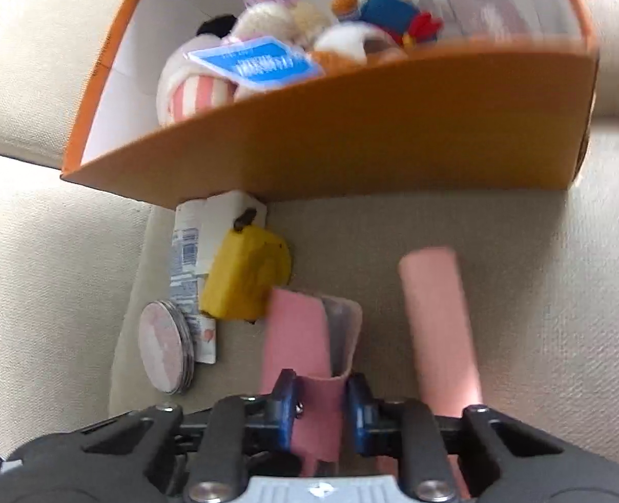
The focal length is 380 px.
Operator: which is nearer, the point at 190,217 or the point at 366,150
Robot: the point at 366,150
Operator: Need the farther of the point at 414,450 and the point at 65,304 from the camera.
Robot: the point at 65,304
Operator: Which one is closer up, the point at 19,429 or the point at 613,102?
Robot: the point at 613,102
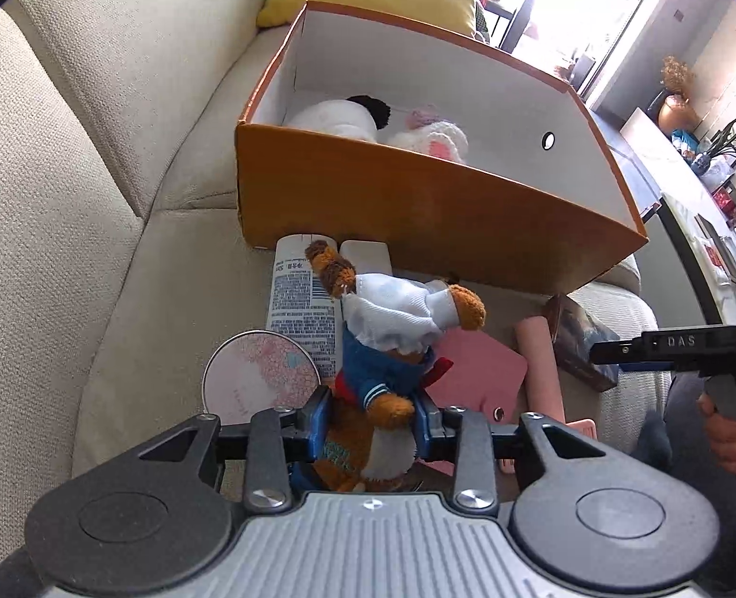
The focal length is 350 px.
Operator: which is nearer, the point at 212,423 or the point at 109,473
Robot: the point at 109,473
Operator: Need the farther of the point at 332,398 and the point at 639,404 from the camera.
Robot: the point at 639,404
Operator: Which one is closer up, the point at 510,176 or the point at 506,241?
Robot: the point at 506,241
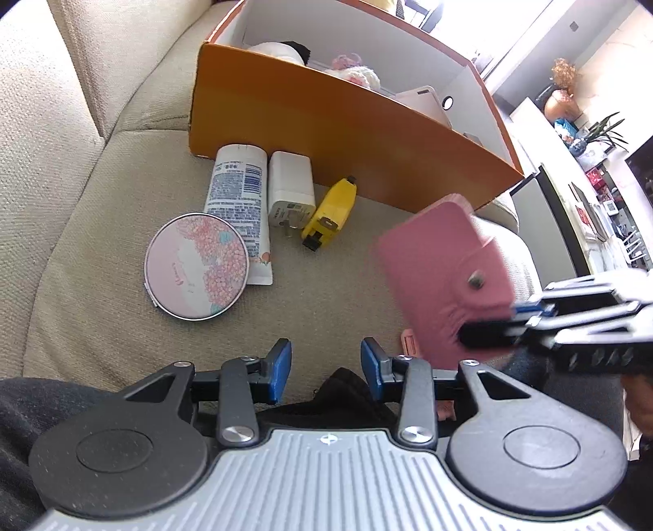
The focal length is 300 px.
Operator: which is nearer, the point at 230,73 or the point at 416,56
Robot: the point at 230,73
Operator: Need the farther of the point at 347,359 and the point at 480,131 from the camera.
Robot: the point at 480,131
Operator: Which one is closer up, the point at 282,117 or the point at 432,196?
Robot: the point at 282,117
